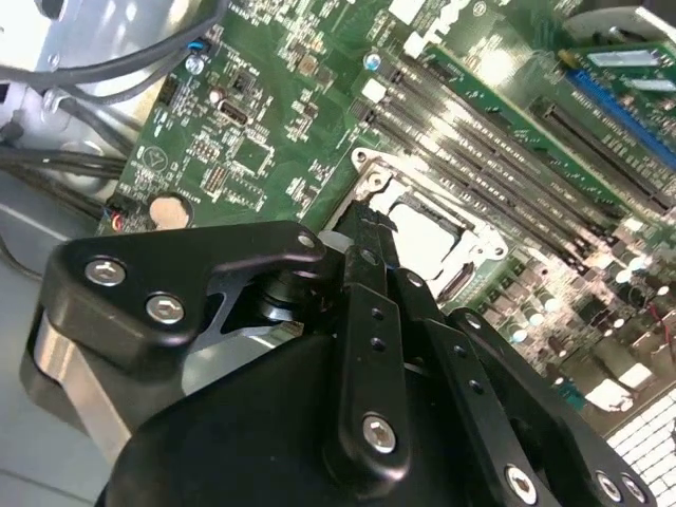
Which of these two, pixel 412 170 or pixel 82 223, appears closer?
pixel 412 170

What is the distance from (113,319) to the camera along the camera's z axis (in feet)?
0.21

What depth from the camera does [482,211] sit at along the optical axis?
0.726ft

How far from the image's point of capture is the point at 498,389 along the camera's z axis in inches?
4.03

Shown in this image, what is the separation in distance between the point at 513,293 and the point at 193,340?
208 millimetres

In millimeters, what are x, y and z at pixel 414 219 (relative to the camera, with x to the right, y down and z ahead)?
(40, -17, 215)

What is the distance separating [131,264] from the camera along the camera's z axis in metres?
0.07

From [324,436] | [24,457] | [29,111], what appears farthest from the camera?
[29,111]

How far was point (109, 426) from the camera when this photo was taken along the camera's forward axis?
0.204 ft

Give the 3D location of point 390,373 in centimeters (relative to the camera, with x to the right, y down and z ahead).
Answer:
(1.0, 2.2, 7.6)

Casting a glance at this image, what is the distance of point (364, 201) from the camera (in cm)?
21.3

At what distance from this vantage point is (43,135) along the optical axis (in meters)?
0.22

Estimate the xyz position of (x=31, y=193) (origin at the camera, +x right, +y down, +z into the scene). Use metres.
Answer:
(-0.168, -0.032, 0.229)

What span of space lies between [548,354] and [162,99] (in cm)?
26.4

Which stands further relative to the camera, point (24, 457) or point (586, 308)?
point (586, 308)

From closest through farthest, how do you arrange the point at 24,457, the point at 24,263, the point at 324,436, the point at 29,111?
the point at 324,436 → the point at 24,457 → the point at 24,263 → the point at 29,111

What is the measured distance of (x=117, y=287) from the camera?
0.222 feet

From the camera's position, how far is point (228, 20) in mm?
184

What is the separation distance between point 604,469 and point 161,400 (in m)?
0.08

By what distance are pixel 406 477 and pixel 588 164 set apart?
0.673 ft

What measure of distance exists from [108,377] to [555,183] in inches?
8.59

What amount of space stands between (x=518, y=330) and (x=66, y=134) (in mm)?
274
